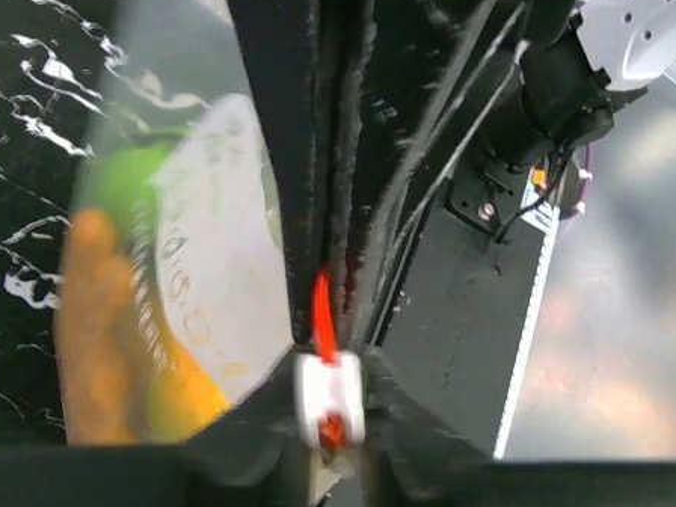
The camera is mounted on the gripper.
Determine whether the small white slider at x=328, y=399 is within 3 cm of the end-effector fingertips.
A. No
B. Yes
A. No
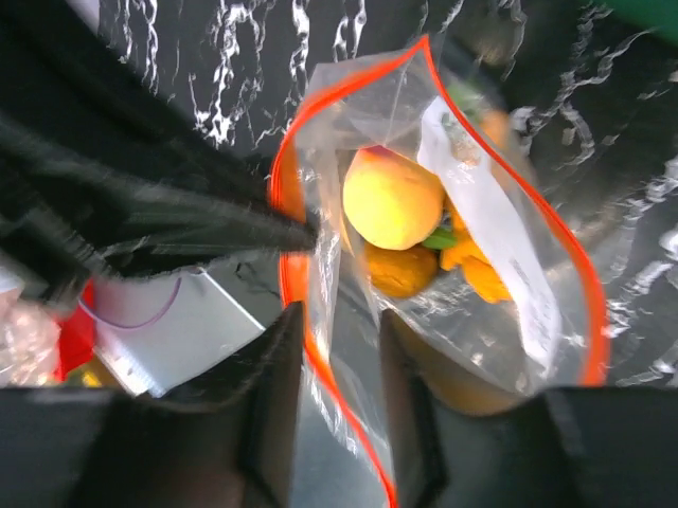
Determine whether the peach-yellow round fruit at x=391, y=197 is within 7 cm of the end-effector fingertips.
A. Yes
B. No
B. No
